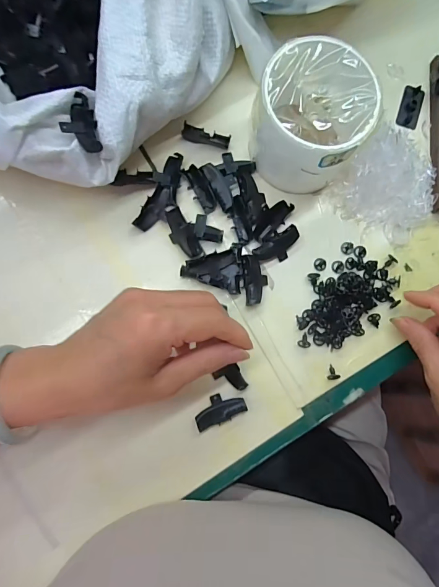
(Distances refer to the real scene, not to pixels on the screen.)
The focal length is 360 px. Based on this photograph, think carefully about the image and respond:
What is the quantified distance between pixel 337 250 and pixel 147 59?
20.3cm

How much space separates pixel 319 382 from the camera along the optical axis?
292 millimetres

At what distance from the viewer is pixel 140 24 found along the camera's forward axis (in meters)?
0.240

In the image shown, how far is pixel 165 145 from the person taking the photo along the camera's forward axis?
1.025 feet

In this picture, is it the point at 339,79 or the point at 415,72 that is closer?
the point at 339,79

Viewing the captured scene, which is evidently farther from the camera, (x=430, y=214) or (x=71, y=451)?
(x=430, y=214)

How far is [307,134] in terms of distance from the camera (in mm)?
244

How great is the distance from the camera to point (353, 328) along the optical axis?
29.7 centimetres

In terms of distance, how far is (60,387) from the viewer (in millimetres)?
197

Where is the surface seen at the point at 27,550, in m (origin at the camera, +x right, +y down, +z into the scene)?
(-0.142, 0.191, 0.267)

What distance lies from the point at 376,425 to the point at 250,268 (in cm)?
29.1

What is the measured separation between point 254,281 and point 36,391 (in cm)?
17.1

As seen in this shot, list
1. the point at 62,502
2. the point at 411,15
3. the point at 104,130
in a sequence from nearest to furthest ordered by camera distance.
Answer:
1. the point at 104,130
2. the point at 62,502
3. the point at 411,15

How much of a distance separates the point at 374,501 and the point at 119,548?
24.8 centimetres

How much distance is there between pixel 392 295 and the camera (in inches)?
11.94

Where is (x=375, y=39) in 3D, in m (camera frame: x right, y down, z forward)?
(0.148, -0.240, 0.337)

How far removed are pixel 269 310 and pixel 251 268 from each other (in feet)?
0.130

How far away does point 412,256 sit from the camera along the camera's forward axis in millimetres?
312

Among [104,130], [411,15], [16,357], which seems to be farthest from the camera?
[411,15]

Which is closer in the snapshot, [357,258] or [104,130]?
[104,130]

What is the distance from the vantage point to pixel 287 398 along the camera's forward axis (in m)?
0.290

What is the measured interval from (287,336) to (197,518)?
15.6cm

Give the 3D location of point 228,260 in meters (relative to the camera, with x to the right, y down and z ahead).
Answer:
(0.008, -0.027, 0.301)
